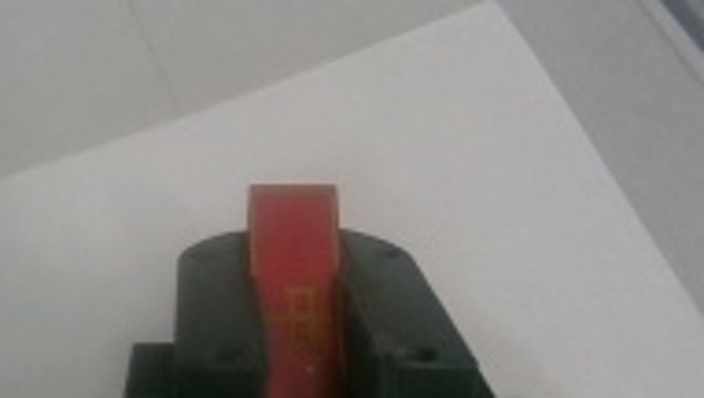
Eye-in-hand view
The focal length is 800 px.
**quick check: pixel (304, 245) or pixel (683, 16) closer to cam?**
pixel (304, 245)

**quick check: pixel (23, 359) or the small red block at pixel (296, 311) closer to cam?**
the small red block at pixel (296, 311)

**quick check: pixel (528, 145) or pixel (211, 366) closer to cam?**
pixel (211, 366)

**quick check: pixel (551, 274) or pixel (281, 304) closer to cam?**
pixel (281, 304)

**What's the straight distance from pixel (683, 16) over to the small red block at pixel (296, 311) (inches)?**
roughly 4.5 in

